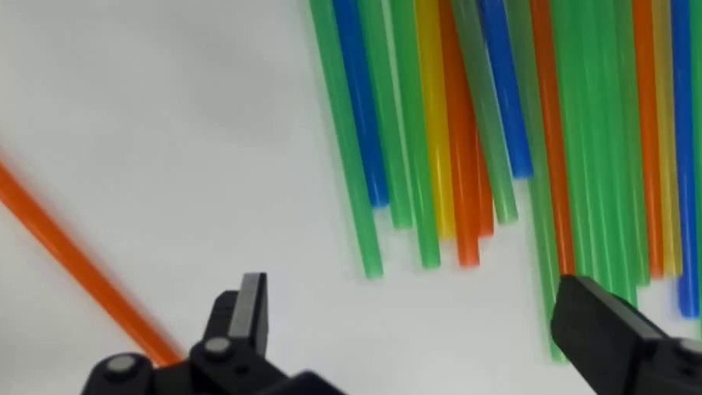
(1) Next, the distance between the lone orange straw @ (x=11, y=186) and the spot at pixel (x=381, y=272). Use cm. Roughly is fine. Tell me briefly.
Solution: 14 cm
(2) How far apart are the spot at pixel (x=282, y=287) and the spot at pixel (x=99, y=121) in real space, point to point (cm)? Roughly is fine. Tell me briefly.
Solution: Straight line: 9 cm.
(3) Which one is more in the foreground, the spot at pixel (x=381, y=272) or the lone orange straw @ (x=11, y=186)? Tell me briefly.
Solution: The lone orange straw @ (x=11, y=186) sits closer.
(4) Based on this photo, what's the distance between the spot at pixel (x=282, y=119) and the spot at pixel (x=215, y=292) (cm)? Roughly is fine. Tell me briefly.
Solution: Roughly 7 cm.
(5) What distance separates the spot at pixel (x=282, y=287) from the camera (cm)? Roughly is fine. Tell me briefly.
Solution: About 21 cm.
